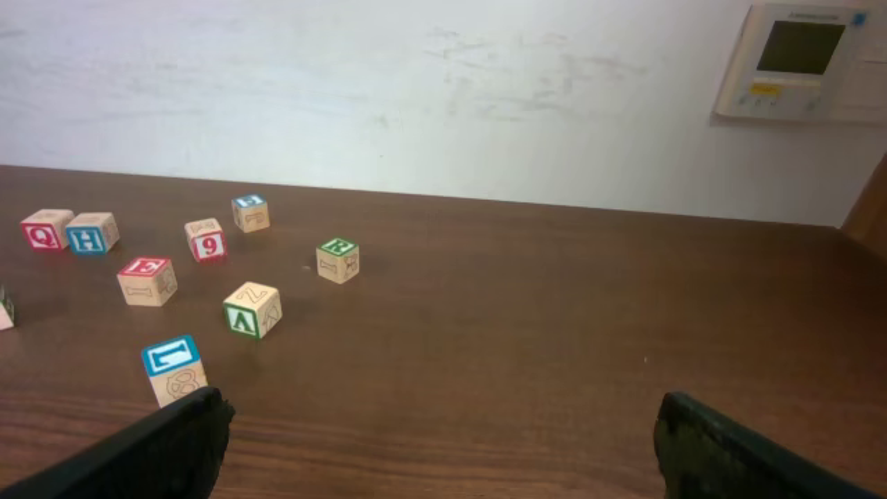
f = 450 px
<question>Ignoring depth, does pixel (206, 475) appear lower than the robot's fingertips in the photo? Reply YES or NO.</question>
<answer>YES</answer>
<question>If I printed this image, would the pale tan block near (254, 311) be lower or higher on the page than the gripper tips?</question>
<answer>higher</answer>
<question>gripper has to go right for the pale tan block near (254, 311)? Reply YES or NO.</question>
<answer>NO</answer>
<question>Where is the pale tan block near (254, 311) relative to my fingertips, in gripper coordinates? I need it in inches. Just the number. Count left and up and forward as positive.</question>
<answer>(+5.6, -4.5, +8.6)</answer>
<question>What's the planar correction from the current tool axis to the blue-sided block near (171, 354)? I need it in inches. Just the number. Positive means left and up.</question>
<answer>(+7.0, -4.5)</answer>
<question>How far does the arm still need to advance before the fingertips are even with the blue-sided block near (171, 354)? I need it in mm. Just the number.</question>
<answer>165</answer>
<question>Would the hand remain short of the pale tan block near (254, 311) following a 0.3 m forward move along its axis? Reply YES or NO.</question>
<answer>NO</answer>
